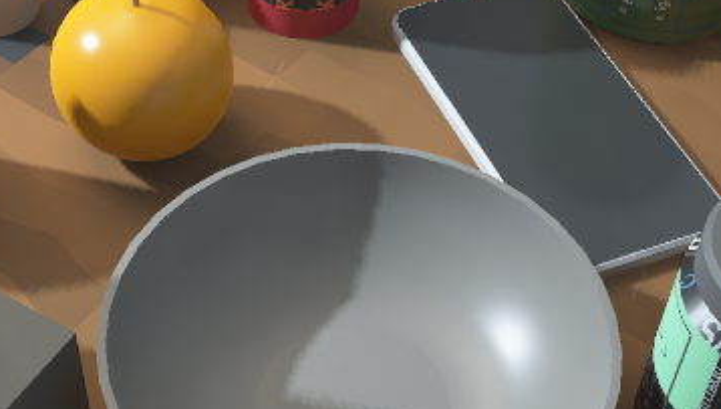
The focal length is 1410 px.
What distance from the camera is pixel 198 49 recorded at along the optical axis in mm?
509

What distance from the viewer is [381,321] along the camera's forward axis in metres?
0.49

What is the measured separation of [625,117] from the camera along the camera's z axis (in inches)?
22.08

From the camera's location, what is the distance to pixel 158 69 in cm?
50.1

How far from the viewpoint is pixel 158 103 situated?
1.651 feet

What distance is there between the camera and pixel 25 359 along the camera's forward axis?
0.42 metres
